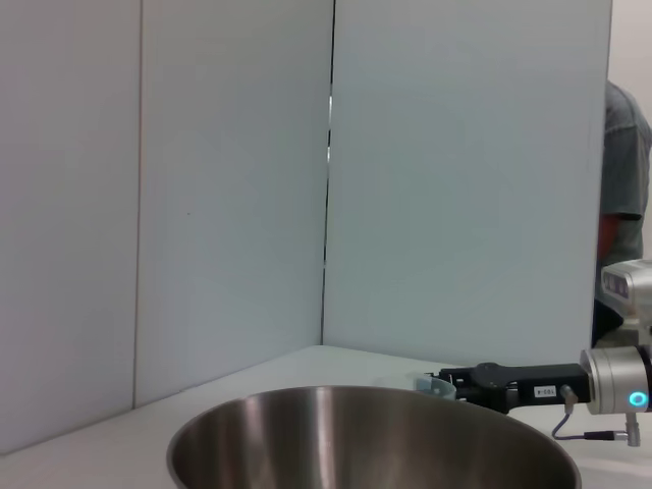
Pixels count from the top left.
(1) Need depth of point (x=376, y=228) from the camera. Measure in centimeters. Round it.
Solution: Roughly 97 cm from the viewpoint.
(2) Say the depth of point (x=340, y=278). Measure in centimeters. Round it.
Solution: I'd estimate 100 cm.
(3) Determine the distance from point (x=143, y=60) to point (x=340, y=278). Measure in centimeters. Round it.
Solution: About 48 cm apart.
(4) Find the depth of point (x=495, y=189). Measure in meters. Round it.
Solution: Roughly 0.89 m from the viewpoint.
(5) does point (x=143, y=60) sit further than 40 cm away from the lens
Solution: yes
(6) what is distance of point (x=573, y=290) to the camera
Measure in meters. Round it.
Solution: Maybe 0.84 m.
